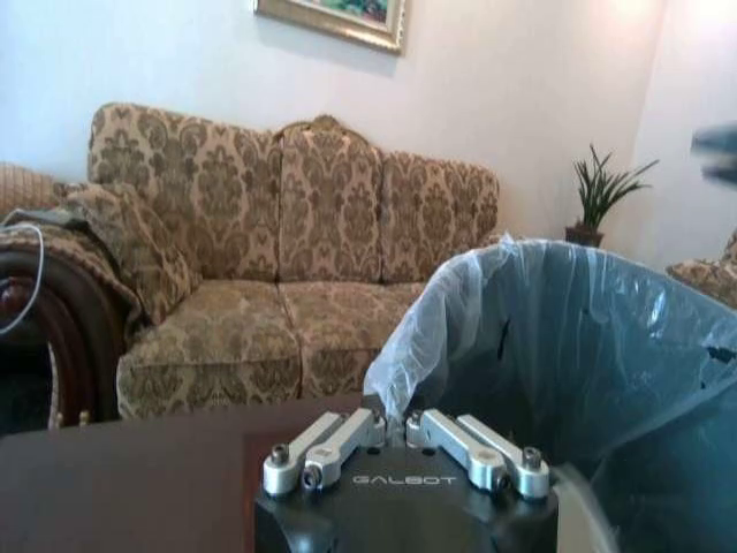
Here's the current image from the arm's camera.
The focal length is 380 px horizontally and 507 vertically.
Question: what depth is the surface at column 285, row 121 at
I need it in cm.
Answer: Looks like 202.0 cm.

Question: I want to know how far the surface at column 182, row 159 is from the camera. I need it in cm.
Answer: It's about 159.6 cm away.

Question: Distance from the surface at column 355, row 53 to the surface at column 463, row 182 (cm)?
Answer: Roughly 81.8 cm.

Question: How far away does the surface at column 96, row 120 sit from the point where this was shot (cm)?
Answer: Looks like 149.1 cm.

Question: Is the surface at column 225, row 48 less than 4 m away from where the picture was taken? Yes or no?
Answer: Yes.

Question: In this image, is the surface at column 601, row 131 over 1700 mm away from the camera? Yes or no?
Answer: Yes.

